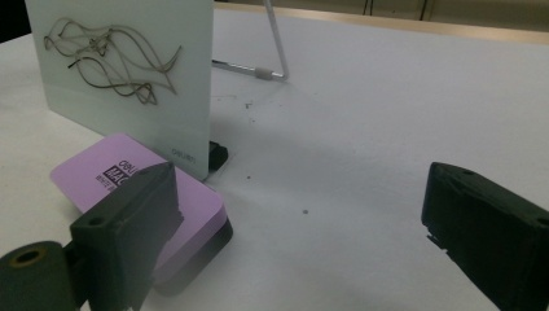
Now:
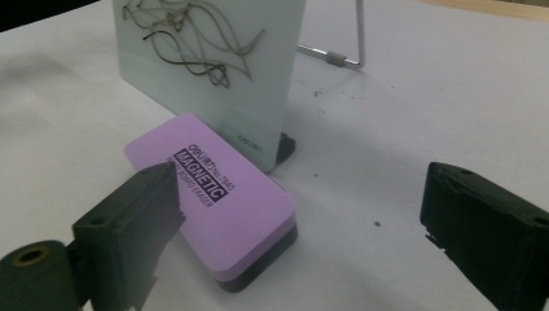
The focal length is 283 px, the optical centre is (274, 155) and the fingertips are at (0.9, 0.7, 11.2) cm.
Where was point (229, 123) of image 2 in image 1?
[161, 138]
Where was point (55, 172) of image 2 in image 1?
out of view
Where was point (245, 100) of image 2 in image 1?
[173, 114]
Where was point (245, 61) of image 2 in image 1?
[168, 77]
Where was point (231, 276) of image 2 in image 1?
[161, 278]
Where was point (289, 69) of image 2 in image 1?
[208, 79]
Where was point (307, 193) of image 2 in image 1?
[241, 194]
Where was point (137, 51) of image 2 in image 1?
[63, 79]
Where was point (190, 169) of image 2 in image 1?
[121, 183]
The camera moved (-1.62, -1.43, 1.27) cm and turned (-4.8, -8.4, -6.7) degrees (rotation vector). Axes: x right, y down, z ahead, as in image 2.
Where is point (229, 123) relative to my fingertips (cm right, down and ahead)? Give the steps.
Match in image 1: (161, 138)
Lens distortion: small, but there's too little parallax to triangulate reliably
Estimated depth ≈ 19.3 cm
Right of the camera = (x - centre x) * depth / focal length = (229 - 274) * 19.3 / 283 = -3.1 cm
Down from the camera = (y - centre y) * depth / focal length = (123 - 155) * 19.3 / 283 = -2.2 cm
From the fingertips = (right, down, depth) - fingertips = (-3.1, -2.2, 19.3) - (0.9, 0.7, 11.2) = (-4.0, -2.9, 8.1) cm
Between the fingers? no
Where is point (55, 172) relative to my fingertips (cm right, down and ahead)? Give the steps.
Match in image 1: out of view, so can't triangulate
Estimated depth ≈ 20.5 cm
Right of the camera ≈ -16.1 cm
Down from the camera ≈ 1.3 cm
From the fingertips = (right, down, depth) - fingertips = (-16.1, 1.3, 20.5) - (0.9, 0.7, 11.2) = (-17.0, 0.6, 9.3) cm
Between the fingers? no
